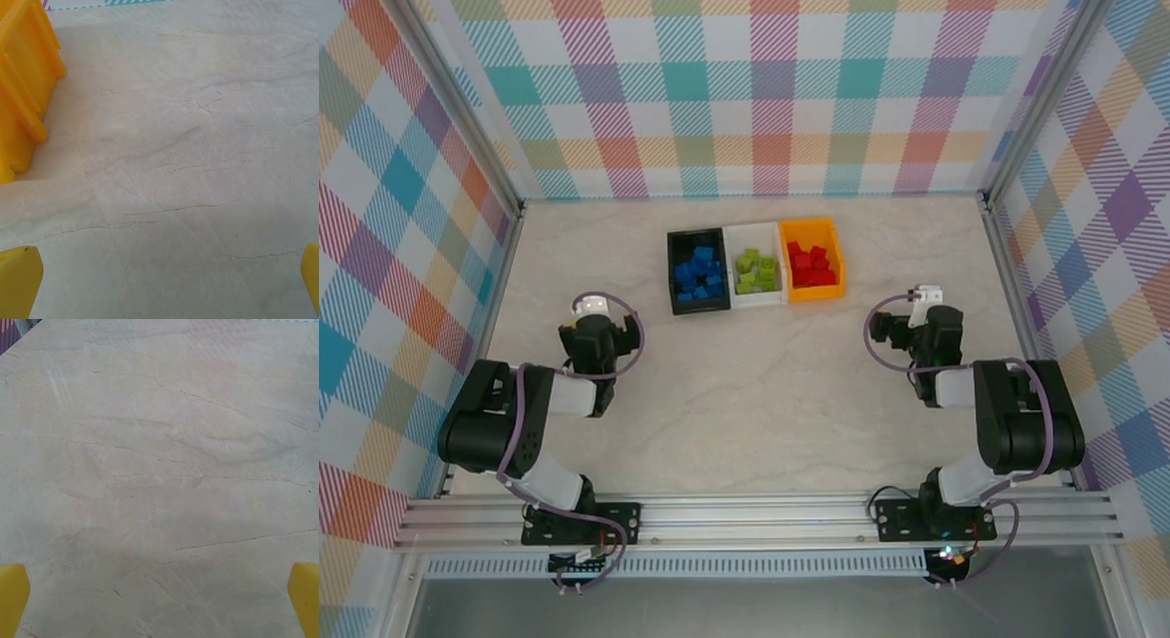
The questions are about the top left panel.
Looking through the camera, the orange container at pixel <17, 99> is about 177 millimeters away.
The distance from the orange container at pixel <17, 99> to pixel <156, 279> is 146 millimeters.
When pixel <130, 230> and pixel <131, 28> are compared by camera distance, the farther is pixel <131, 28>.
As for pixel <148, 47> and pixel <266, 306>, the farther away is pixel <148, 47>.
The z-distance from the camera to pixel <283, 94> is 222 millimeters.
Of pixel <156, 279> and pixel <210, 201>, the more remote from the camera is pixel <210, 201>.
